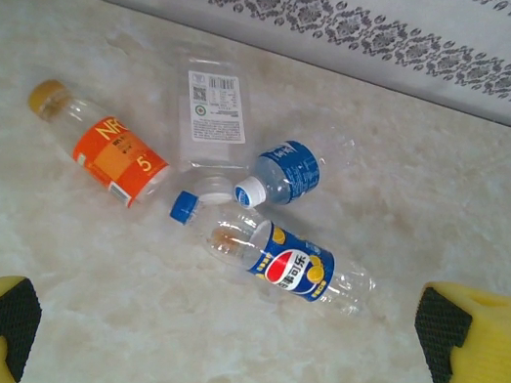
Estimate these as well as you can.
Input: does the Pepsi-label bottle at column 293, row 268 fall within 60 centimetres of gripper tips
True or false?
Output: True.
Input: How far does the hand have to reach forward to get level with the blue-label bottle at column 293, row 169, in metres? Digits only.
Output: 0.297
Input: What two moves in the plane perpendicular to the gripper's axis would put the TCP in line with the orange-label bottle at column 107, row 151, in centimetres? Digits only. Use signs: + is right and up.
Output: (-10.9, -7.9)
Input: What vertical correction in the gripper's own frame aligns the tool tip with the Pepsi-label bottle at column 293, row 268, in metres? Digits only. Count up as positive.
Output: -0.190
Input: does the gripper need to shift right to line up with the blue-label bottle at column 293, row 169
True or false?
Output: True.
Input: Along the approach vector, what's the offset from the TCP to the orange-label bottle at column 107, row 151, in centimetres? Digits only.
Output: 25.3
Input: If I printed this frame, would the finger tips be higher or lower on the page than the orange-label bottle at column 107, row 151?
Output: Lower.
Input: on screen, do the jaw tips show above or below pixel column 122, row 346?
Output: Above.
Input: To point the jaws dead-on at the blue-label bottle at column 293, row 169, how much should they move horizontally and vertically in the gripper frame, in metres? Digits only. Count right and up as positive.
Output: (0.072, -0.119)
